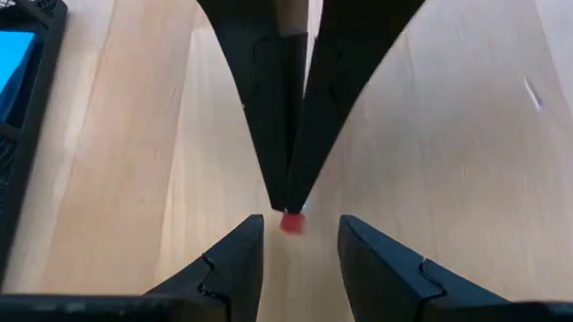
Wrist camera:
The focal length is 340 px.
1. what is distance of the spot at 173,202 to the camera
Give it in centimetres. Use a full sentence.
The z-distance from the camera to the spot at 173,202 is 12.5 cm.
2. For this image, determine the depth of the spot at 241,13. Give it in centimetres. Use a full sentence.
From the viewpoint of this photo, the spot at 241,13 is 7.7 cm away.
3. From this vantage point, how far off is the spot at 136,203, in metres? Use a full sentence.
The estimated depth of the spot at 136,203 from the camera is 0.128 m.
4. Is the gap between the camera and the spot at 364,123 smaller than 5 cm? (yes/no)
no
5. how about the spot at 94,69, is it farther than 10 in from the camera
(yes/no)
no
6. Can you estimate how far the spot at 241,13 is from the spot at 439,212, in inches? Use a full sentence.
The actual distance between the spot at 439,212 and the spot at 241,13 is close to 3.3 in.
